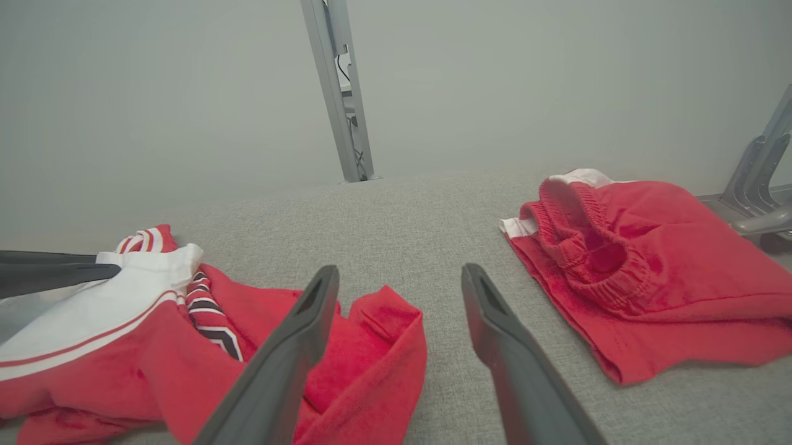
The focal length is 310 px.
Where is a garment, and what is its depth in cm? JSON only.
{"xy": [666, 289], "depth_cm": 17.0}
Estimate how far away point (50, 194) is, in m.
0.671
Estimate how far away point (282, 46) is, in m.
0.552
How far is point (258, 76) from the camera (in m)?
0.577
